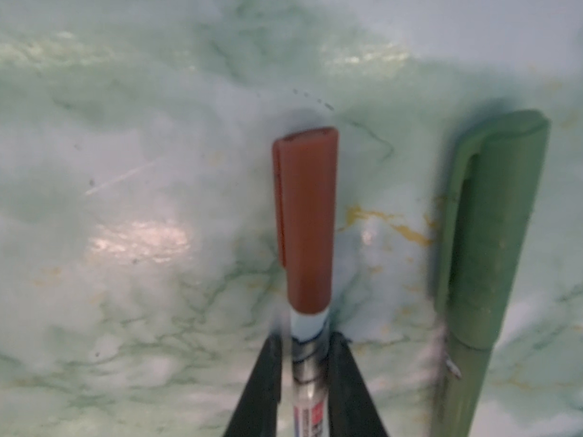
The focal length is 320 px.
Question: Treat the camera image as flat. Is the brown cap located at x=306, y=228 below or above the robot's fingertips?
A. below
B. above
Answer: B. above

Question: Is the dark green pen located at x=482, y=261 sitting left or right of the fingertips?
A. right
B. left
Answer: A. right

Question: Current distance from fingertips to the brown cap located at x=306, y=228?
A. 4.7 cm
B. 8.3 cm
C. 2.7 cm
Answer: A. 4.7 cm

